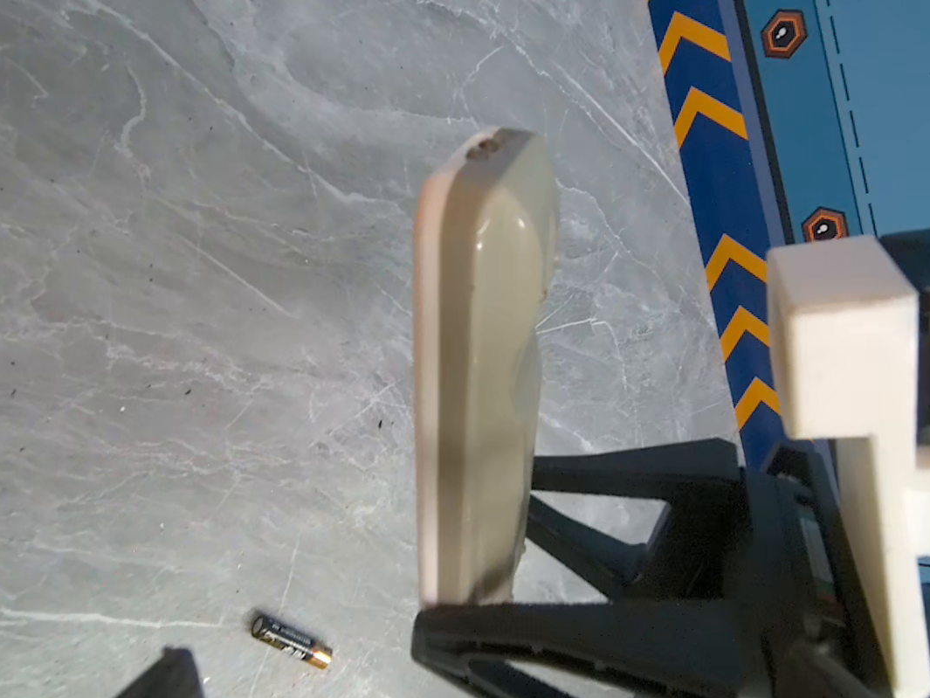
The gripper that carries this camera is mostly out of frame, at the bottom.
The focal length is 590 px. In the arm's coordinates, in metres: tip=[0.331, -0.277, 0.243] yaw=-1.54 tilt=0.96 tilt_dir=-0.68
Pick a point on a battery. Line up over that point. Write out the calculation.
Battery: pixel (285, 638)
Where the gripper would land: (131, 555)
Gap right in the picture ≈ 0.068 m
Gap up in the picture ≈ -0.041 m
Picture right, in the arm's axes = (cos(yaw), sin(yaw)) = (cos(-1.54), sin(-1.54)) = (0.031, -1.000)
Picture up, in the arm's axes = (-sin(yaw), cos(yaw)) = (1.000, 0.031)
Move = gap right × picture right + gap up × picture up = 0.068 × (0.031, -1.000) + (-0.041) × (1.000, 0.031) = (-0.039, -0.069) m
Target = tip + move = (0.331, -0.277) + (-0.039, -0.069) = (0.292, -0.346) m
Length of the move = √((-0.039)² + (-0.069)²) = 0.079 m
Lined up to begin with (within 0.02 m)? 0.079 ≥ 0.02, so no
